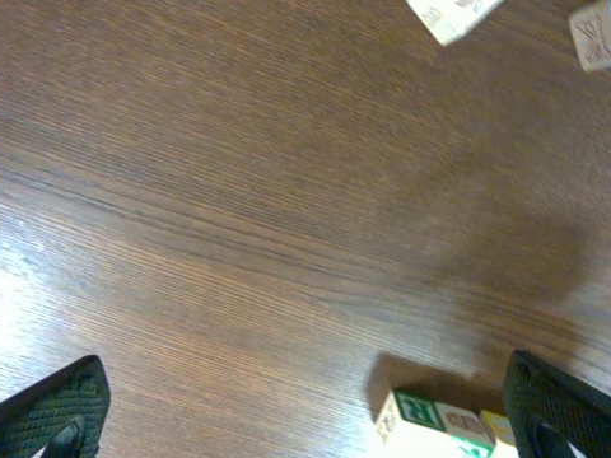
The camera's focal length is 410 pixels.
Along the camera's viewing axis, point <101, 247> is 24.3 cm out.
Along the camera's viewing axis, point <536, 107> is 22.3 cm out.
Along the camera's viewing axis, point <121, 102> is 22.3 cm out.
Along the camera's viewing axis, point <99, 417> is 9.2 cm out.
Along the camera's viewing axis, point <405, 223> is 23.9 cm out.
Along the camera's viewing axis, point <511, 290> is 24.9 cm out.
